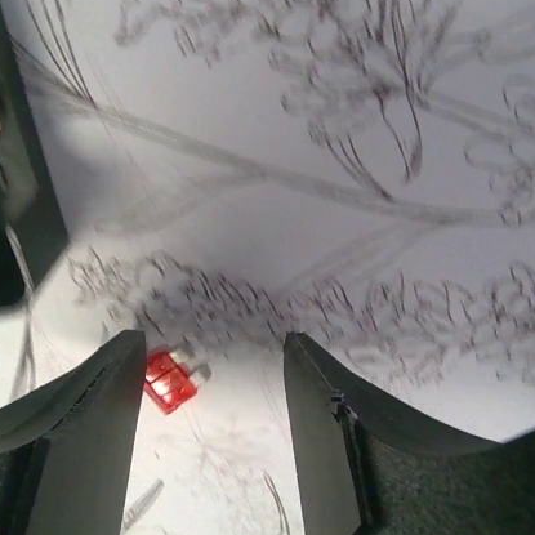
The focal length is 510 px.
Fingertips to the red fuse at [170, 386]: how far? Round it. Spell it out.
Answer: Two centimetres
